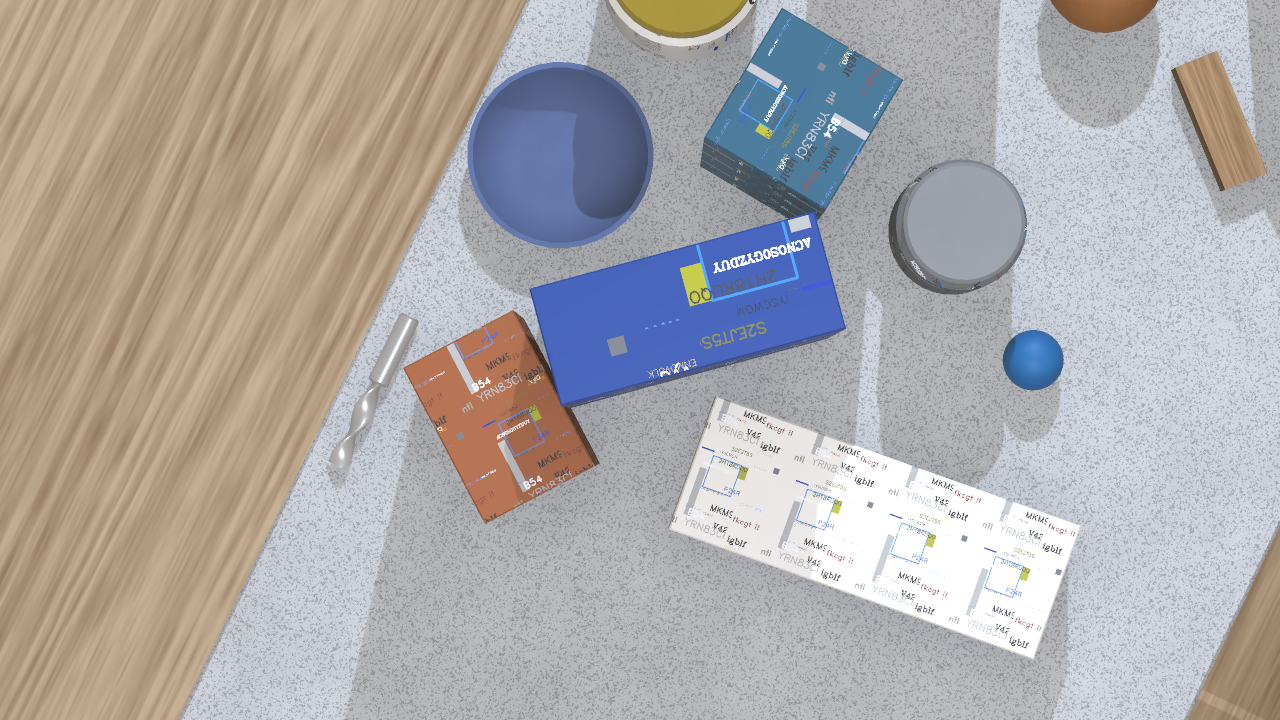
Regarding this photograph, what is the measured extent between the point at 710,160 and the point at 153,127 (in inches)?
35.79

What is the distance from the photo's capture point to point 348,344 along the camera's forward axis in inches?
113.77

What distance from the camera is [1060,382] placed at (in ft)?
7.102

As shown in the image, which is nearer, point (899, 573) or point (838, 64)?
point (838, 64)

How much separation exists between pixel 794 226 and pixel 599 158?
24.7 centimetres

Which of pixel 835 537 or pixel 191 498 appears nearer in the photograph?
pixel 835 537

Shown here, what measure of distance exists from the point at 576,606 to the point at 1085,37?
1.395ft

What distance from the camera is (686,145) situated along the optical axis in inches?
85.35

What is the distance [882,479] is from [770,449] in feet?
0.205

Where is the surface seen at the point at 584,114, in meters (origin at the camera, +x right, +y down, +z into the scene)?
(-0.031, -0.137, 2.164)

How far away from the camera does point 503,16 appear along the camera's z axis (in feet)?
9.493

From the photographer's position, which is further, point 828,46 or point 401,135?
point 401,135

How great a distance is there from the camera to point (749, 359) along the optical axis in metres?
2.151

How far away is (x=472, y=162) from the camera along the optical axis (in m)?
2.143

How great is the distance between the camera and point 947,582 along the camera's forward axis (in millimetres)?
2095

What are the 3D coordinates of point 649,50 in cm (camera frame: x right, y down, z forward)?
(0.5, -17.0, 214.1)

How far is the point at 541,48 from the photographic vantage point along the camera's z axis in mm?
2169
